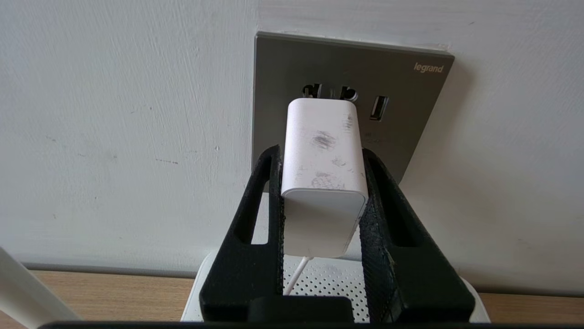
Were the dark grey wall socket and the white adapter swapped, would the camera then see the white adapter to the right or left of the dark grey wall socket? right
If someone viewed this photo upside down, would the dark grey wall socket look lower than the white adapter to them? yes
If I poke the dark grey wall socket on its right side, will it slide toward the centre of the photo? yes
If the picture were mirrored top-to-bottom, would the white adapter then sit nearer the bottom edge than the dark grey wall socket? no
